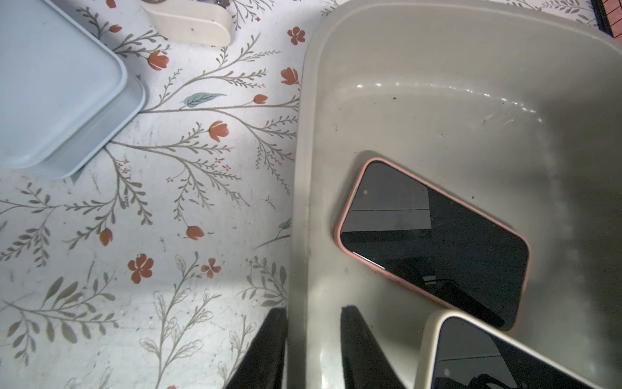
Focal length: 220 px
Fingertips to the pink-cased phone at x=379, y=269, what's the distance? ~7.4 centimetres.
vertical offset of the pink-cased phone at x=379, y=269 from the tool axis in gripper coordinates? 2.5 centimetres down.
